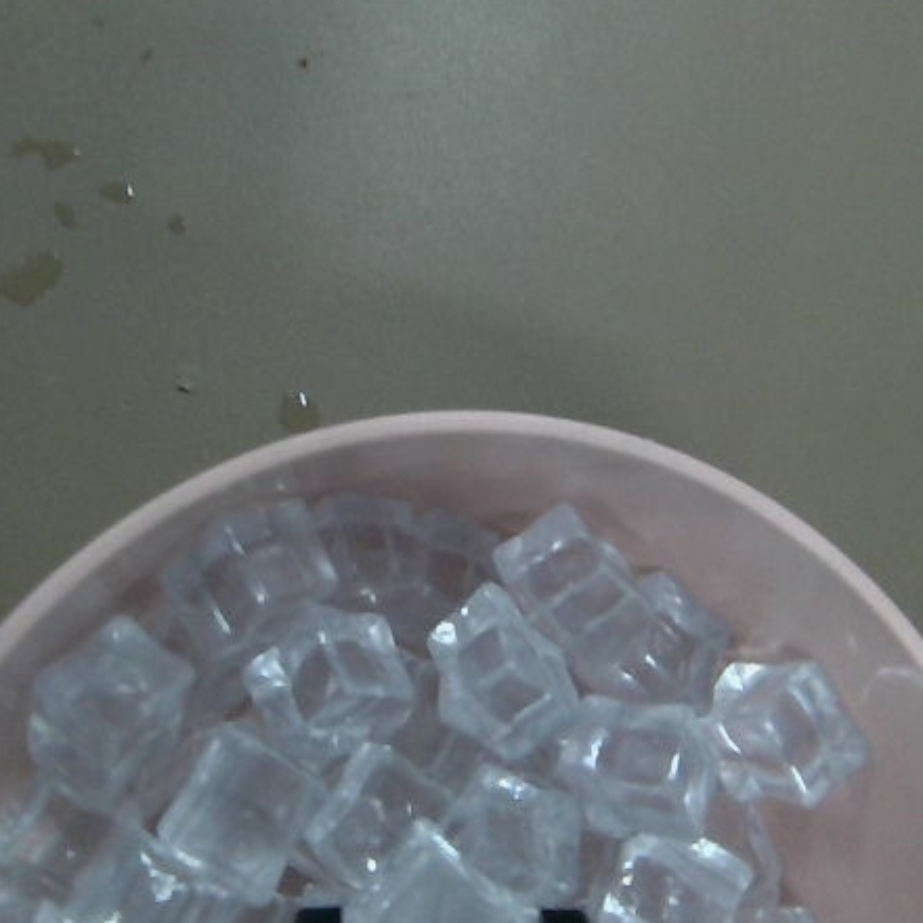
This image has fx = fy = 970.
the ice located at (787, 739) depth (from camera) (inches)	7
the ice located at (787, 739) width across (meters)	0.03
